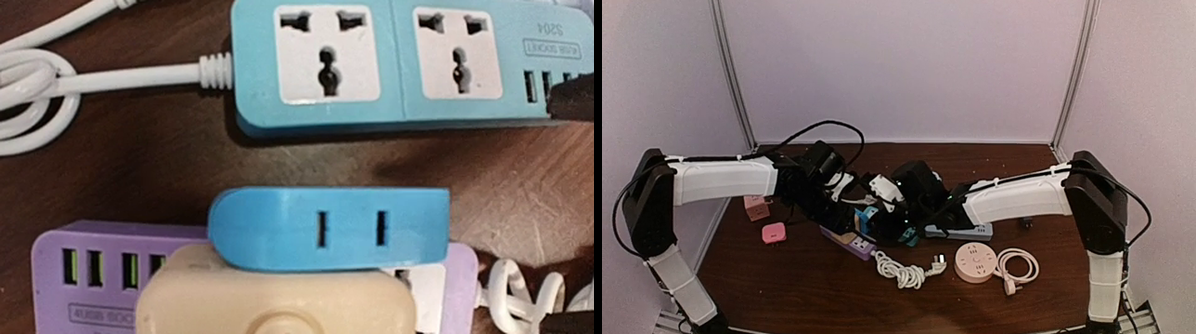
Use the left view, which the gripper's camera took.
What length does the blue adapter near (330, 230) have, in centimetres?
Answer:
Best guess, 5.2 cm.
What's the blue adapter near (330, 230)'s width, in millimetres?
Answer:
roughly 16 mm
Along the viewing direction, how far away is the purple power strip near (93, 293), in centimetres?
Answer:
13.0 cm or so.
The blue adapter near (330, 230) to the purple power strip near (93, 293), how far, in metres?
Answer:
Somewhere around 0.091 m.
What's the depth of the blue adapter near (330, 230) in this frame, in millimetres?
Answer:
Looks like 80 mm.
